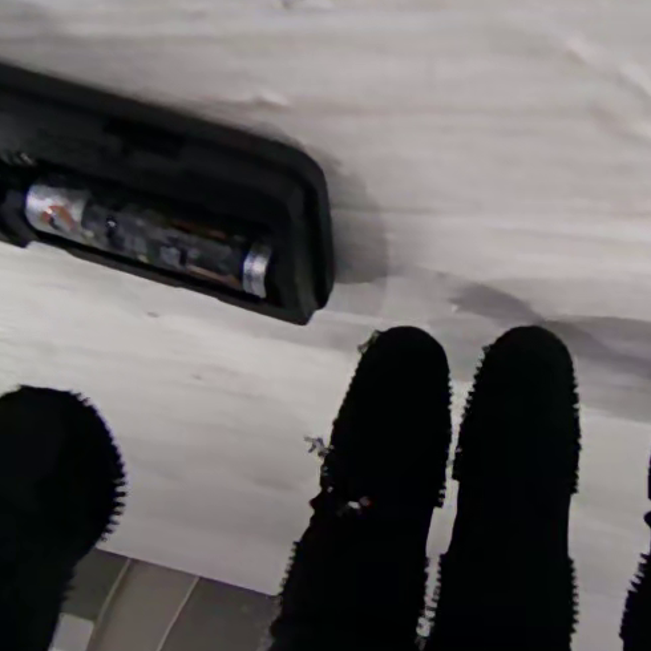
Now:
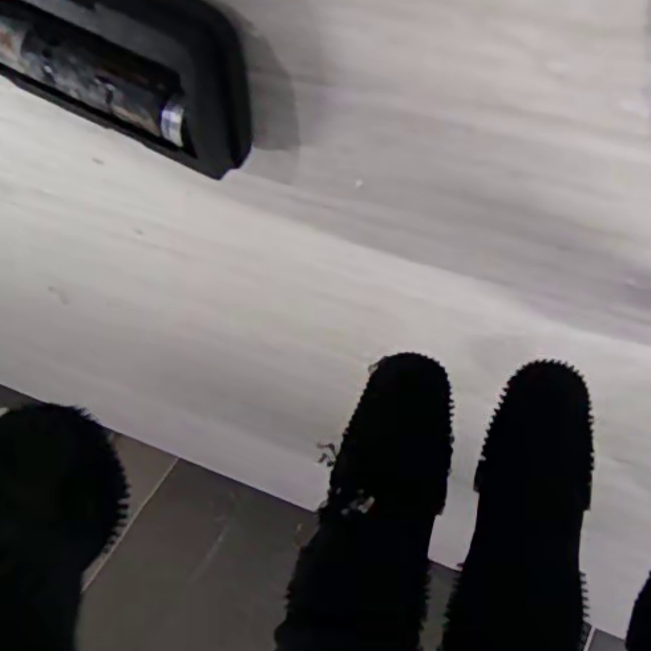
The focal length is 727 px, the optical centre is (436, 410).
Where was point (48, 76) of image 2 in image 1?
[113, 243]
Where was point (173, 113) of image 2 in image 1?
[256, 265]
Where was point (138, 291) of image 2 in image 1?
[192, 433]
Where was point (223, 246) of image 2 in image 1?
[292, 382]
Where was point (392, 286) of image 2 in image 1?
hidden
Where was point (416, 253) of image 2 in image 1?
hidden
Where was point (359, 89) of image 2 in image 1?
[464, 213]
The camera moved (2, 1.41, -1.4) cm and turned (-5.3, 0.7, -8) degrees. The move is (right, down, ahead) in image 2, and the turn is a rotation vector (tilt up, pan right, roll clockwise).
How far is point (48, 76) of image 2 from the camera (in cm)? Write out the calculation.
In image 1: (113, 243)
Lens distortion: small
Without the rotation = (113, 243) rotated by (5.3, -0.7, 8) degrees = (125, 123)
Disparity in x = 125 - 48 = 77 px
Pixels from centre = 125 - 436 = -311 px
Depth = (focal length × move right - pixels from centre × move ahead) / disparity = (727 × 2 - (-311) × (-1.4)) / 77 = (1454 - 435.4) / 77 = 1018.6 / 77 = 13.2 cm
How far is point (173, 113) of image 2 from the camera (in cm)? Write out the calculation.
In image 1: (256, 265)
Lens distortion: small
Without the rotation = (256, 265) rotated by (5.3, -0.7, 8) degrees = (269, 168)
Disparity in x = 269 - 173 = 96 px
Pixels from centre = 269 - 436 = -167 px
Depth = (focal length × move right - pixels from centre × move ahead) / disparity = (727 × 2 - (-167) × (-1.4)) / 96 = (1454 - 233.8) / 96 = 1220.2 / 96 = 12.7 cm
